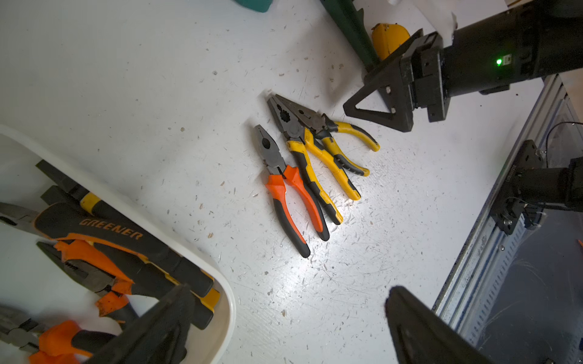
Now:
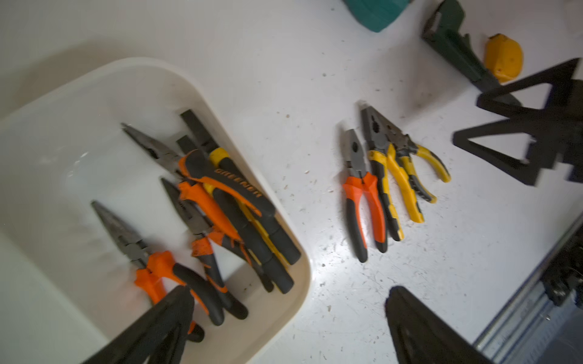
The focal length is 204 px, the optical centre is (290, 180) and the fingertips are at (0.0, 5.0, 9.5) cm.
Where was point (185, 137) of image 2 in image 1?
[51, 189]
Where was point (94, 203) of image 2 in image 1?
out of view
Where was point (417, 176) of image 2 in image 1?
[343, 154]
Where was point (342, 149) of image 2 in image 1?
[256, 148]
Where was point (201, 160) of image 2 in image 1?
[61, 215]
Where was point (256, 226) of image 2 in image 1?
[153, 266]
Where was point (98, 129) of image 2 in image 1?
out of view
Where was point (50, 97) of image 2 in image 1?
out of view
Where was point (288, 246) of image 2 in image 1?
[197, 277]
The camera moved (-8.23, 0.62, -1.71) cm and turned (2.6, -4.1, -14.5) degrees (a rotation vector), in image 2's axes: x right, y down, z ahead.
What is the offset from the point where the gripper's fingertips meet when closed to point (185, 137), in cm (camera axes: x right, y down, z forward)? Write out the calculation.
In image 1: (51, 189)
Lens distortion: small
Without the rotation = (51, 189) rotated by (-2.6, 4.1, 14.5) degrees = (87, 143)
Disparity in x = 87 - 185 = -98 px
Pixels from centre = 87 - 290 = -203 px
Depth = (focal length * move right - pixels from centre * move ahead) / disparity = (204 * (-8.23) - (-203) * (-1.71)) / (-98) = (-1678.92 - 347.13) / (-98) = -2026.05 / (-98) = 20.7 cm
Right of the camera ~ -10.7 cm
Down from the camera ~ -4.1 cm
From the fingertips = (right, down, depth) - fingertips = (-10.7, -4.1, 20.7) - (0.0, 5.0, 9.5) = (-10.7, -9.1, 11.2) cm
Would the fingertips close on that exact spot? no
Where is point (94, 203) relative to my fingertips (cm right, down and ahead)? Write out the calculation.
In image 1: out of view, so can't triangulate
Estimated depth ~ 19.3 cm
Right of the camera ~ -18.6 cm
Down from the camera ~ 2.0 cm
From the fingertips = (right, down, depth) - fingertips = (-18.6, 2.0, 19.3) - (0.0, 5.0, 9.5) = (-18.6, -3.0, 9.8) cm
Would the fingertips close on that exact spot? no
